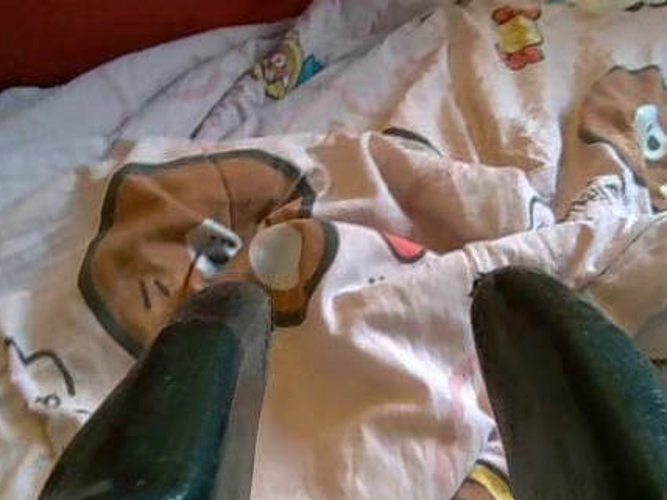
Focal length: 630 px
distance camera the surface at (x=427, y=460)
0.342 m
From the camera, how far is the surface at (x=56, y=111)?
0.504 m
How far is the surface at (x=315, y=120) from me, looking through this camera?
0.591 m
